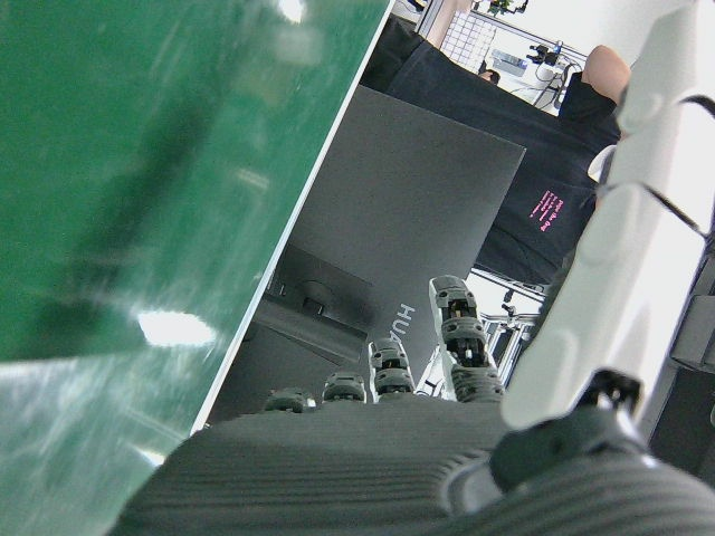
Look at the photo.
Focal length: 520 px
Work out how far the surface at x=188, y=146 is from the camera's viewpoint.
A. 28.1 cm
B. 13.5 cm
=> B.
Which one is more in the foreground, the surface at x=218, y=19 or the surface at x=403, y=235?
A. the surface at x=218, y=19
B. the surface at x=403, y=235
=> A.
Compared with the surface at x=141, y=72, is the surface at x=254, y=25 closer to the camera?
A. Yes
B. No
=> B.
